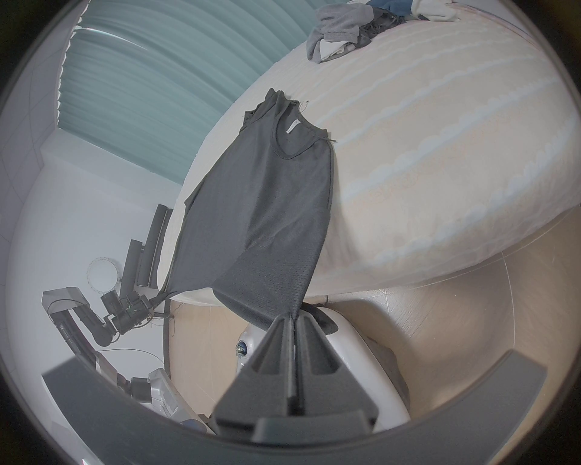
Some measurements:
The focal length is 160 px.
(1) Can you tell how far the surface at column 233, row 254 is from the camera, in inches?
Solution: About 9.1 inches
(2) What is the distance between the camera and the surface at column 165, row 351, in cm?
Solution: About 151.1 centimetres
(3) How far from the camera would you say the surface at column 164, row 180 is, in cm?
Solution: About 201.7 centimetres
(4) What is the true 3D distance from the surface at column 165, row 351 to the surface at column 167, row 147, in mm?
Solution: About 2832 millimetres
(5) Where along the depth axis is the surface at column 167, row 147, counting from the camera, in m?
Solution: About 1.594 metres
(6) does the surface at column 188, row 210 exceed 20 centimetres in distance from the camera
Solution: Yes
